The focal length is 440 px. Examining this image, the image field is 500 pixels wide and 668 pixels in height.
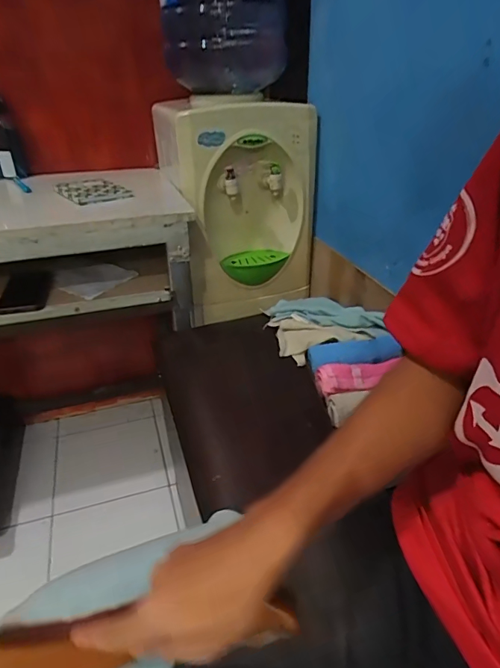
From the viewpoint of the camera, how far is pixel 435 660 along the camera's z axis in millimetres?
308

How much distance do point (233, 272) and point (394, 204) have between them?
0.393m

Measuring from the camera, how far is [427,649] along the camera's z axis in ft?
1.027

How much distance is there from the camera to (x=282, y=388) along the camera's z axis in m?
0.717

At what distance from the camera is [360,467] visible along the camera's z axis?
31.3cm

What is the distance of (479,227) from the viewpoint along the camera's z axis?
0.295 m

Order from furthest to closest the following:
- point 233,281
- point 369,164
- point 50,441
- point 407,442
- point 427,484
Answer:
1. point 50,441
2. point 233,281
3. point 369,164
4. point 427,484
5. point 407,442

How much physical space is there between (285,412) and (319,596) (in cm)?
37.8

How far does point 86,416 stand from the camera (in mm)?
1437

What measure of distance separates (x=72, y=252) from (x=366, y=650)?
70.8 centimetres

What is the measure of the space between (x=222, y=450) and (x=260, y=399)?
100mm

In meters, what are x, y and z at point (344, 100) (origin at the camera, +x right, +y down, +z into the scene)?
(0.186, -0.459, 0.865)

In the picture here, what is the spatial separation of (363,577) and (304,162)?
864mm

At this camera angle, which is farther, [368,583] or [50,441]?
[50,441]

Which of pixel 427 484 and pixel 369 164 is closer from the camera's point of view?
pixel 427 484

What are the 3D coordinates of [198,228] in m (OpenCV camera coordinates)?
(-0.115, -0.234, 0.974)

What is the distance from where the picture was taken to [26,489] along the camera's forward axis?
119.6 centimetres

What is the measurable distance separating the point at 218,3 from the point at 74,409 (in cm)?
118.4

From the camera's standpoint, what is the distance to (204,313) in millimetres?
1084

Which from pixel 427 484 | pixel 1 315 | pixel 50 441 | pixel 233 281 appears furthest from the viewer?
pixel 50 441

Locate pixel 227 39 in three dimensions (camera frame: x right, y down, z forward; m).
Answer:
(-0.048, -0.646, 0.964)

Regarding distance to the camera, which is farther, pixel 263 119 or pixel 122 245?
pixel 263 119

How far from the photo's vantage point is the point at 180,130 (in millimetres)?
870
